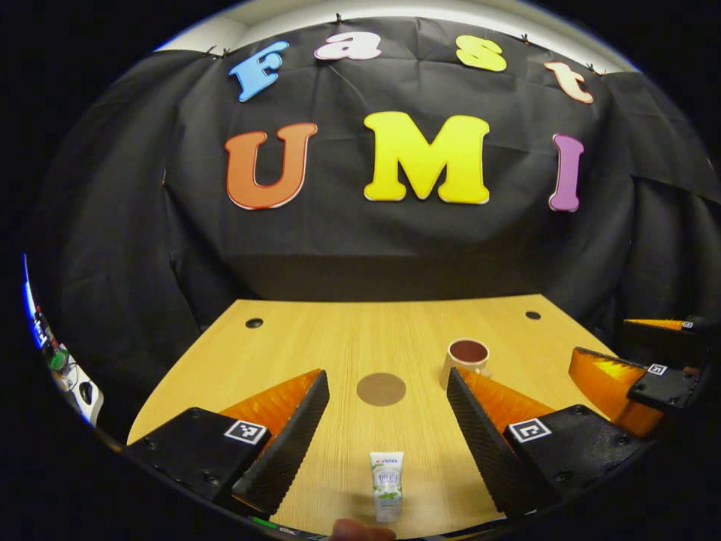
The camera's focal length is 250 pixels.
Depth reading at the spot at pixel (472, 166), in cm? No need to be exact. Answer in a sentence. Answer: The picture puts the spot at pixel (472, 166) at a depth of 56 cm.
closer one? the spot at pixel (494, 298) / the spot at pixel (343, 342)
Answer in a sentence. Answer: For the spot at pixel (494, 298) versus the spot at pixel (343, 342), closer to the camera is the spot at pixel (343, 342).
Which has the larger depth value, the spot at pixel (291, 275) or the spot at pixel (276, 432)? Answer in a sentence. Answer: Given the spot at pixel (291, 275) and the spot at pixel (276, 432), the farther one from the lens is the spot at pixel (291, 275).
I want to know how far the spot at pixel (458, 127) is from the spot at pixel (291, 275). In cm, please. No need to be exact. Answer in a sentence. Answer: Between the spot at pixel (458, 127) and the spot at pixel (291, 275), the distance is 69 cm.
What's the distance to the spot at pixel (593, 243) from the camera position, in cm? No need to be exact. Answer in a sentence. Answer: In this image, the depth of the spot at pixel (593, 243) is roughly 53 cm.
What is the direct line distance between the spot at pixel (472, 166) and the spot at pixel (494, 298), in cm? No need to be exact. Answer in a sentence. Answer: The direct distance between the spot at pixel (472, 166) and the spot at pixel (494, 298) works out to 48 cm.
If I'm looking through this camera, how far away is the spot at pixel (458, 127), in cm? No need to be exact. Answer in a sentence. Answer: The camera depth at the spot at pixel (458, 127) is 52 cm.
